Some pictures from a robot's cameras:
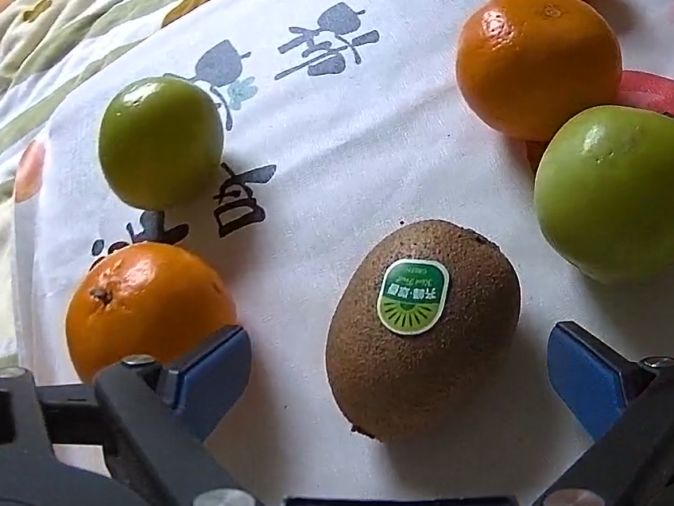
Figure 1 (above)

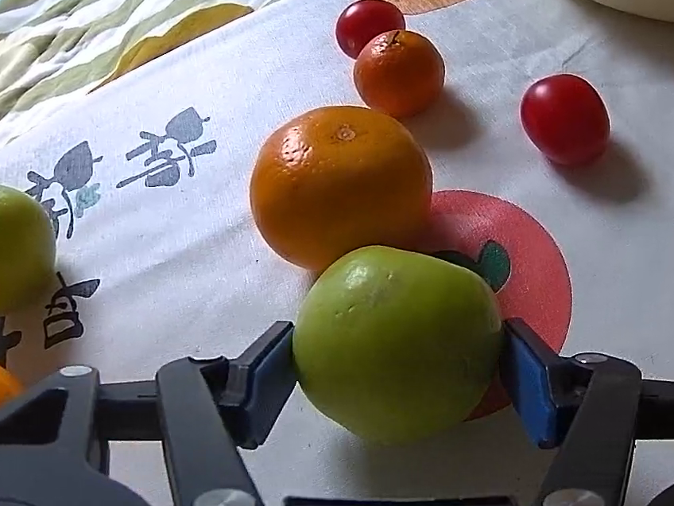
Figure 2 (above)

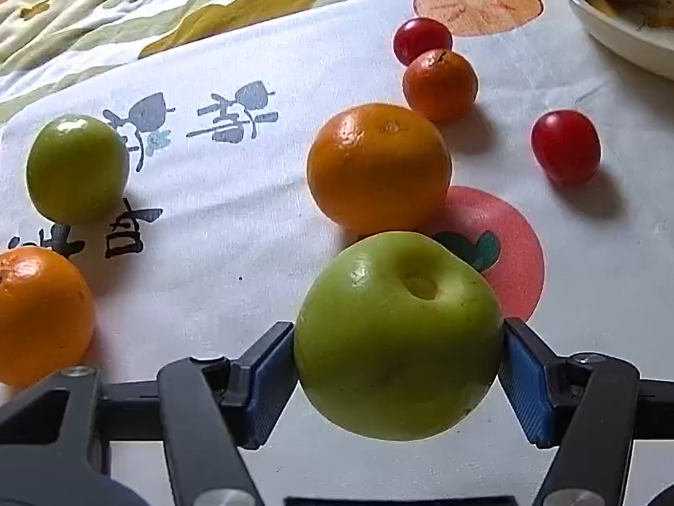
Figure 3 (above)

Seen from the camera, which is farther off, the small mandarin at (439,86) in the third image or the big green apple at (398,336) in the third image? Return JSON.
{"result": "small mandarin"}

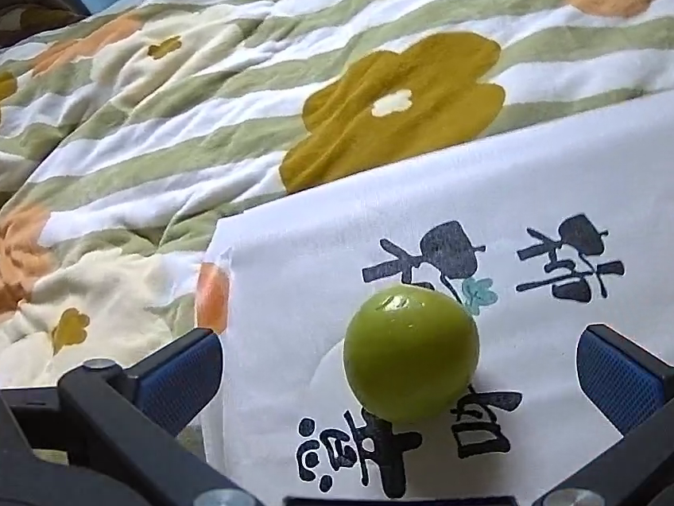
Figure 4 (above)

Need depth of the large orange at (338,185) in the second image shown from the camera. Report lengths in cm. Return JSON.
{"result_cm": 17.0}

